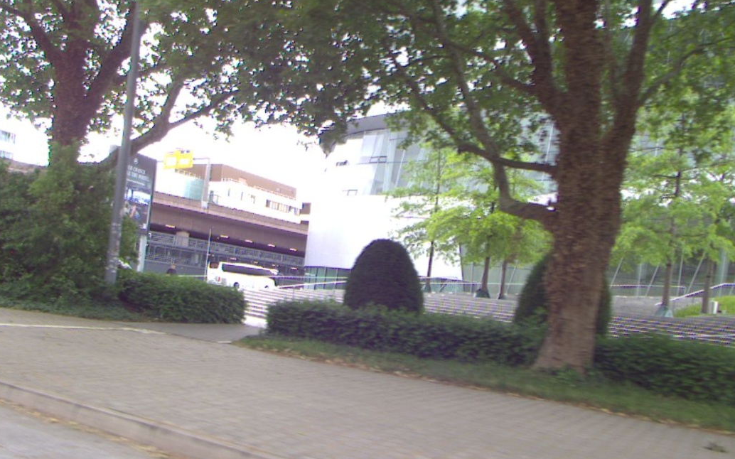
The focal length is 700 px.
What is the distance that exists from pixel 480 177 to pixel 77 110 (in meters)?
24.9

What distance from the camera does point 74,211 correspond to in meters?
17.9

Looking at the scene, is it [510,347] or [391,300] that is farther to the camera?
[391,300]

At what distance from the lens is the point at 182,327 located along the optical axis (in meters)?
16.7

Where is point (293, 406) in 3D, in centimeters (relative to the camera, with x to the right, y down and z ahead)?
(-80, 186, 747)

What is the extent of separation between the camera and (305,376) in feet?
34.0

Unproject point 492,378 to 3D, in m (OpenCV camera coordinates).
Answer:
(2.18, 2.52, 12.26)

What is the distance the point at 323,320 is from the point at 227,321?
516 cm

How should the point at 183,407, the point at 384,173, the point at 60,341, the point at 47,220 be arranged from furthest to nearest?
1. the point at 384,173
2. the point at 47,220
3. the point at 60,341
4. the point at 183,407

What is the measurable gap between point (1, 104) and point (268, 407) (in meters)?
20.8

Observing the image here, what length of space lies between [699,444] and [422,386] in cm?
396

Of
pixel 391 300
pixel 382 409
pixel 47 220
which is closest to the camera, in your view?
pixel 382 409

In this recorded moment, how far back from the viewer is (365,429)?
672 centimetres

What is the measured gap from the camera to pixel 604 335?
1440 cm

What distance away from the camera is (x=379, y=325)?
48.8ft

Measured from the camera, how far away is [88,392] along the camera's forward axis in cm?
683

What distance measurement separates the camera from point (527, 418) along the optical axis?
8875 millimetres

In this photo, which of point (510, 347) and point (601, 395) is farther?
point (510, 347)

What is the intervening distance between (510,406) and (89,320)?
9.96m

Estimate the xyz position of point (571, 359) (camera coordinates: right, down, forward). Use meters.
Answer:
(3.57, 2.23, 12.44)

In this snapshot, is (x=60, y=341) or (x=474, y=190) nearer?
(x=60, y=341)

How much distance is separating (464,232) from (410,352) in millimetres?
26476

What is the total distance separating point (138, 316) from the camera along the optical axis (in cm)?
1706
